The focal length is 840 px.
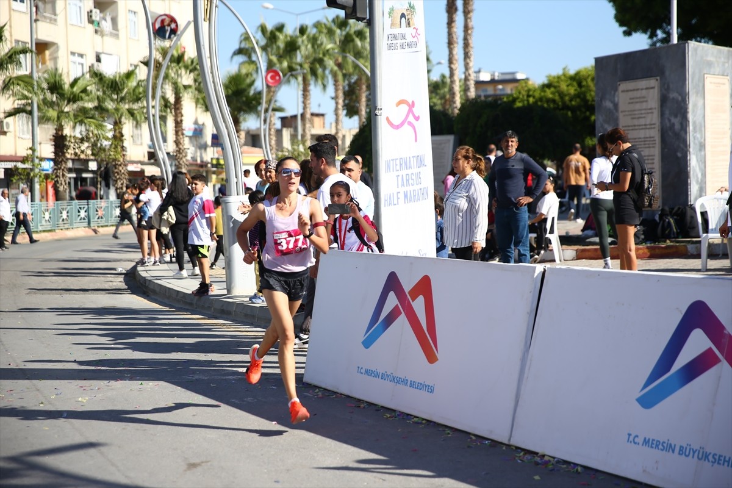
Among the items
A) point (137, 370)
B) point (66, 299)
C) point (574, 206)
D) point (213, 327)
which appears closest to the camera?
point (137, 370)

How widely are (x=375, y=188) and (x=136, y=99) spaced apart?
34808mm

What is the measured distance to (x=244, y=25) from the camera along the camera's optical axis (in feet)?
78.1

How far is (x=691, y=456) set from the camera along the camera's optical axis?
417cm

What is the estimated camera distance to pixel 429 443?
521cm

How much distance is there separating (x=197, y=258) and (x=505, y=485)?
8.24 m

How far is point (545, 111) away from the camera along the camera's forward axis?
135 ft

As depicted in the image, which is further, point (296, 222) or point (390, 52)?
point (390, 52)

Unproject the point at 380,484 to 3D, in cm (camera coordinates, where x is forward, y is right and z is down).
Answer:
(447, 8, 128)

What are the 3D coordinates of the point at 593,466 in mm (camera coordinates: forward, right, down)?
(4586, 1241, 1215)

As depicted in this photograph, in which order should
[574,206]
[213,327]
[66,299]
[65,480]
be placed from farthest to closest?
[574,206]
[66,299]
[213,327]
[65,480]

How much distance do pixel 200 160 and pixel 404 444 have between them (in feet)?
189

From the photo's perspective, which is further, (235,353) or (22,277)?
(22,277)

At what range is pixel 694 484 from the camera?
4141mm

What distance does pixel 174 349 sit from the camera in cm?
856

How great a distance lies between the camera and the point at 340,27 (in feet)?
182

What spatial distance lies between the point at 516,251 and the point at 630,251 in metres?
4.85

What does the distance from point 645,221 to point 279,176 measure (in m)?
11.0

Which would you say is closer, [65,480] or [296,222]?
[65,480]

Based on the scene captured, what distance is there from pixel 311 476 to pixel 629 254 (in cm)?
564

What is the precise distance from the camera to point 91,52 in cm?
4894

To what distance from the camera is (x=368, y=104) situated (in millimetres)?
71750

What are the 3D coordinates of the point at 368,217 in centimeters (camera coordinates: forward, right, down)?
(717, 2, -23)
